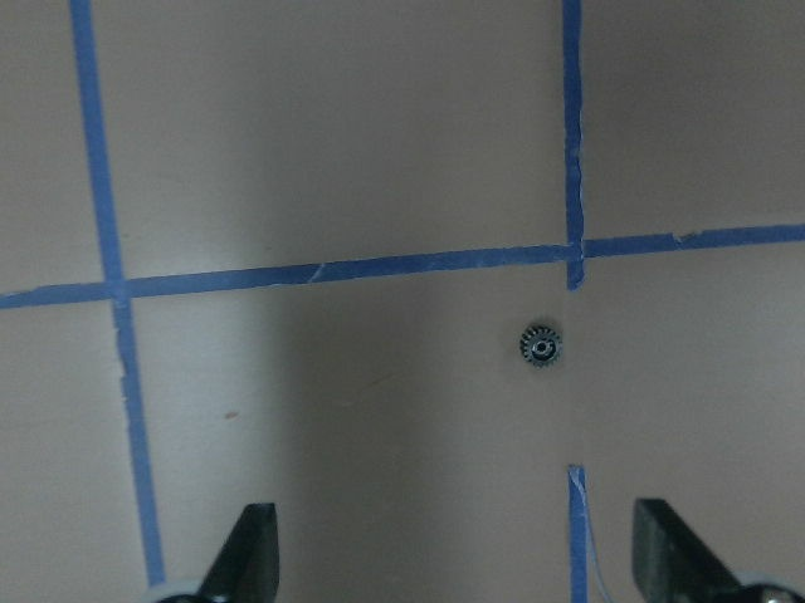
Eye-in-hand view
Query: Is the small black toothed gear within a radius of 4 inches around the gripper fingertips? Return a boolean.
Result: false
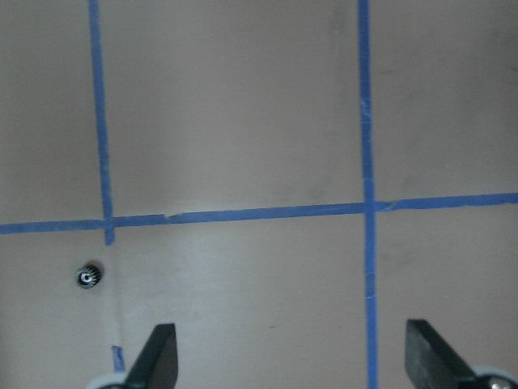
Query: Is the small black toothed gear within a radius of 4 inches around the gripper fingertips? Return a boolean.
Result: false
